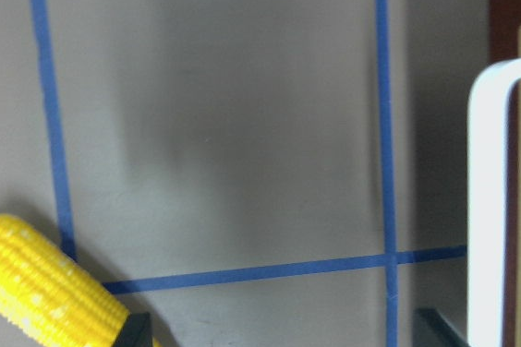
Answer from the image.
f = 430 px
Q: would 50 mm of forward travel leave the gripper short of the handle at (487, 202)
A: No.
Q: Is the gripper to the left of the handle at (487, 202) in the image?
A: Yes.
